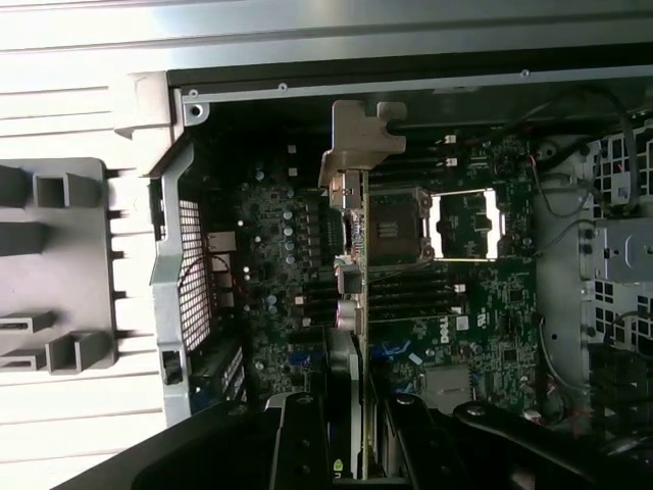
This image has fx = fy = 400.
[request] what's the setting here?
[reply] inside an open computer case
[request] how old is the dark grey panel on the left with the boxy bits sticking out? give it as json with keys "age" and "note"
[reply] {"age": null, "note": "can't tell its age from a photo"}
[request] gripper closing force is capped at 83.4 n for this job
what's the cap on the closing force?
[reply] the closing force is capped at 83.4 n.
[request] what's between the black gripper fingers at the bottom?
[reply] a circuit card seen edge-on
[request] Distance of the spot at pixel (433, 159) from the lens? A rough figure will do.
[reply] 37 centimeters
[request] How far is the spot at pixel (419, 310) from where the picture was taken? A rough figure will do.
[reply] 38 centimeters
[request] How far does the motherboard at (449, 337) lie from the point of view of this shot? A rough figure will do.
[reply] 39 centimeters
